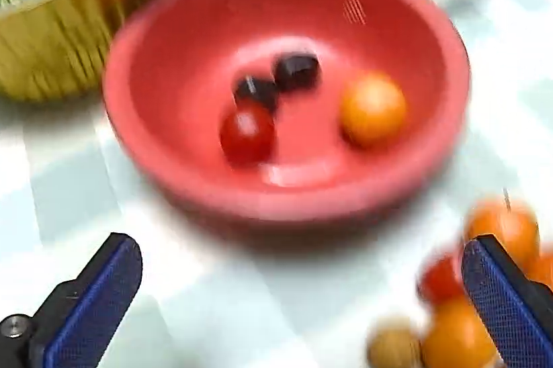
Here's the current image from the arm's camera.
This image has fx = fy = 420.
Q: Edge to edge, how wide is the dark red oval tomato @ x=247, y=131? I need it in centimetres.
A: 3.0
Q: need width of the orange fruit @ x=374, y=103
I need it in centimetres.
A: 4.0
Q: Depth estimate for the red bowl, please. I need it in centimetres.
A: 27.5
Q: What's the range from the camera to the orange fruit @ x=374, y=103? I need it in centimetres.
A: 21.9
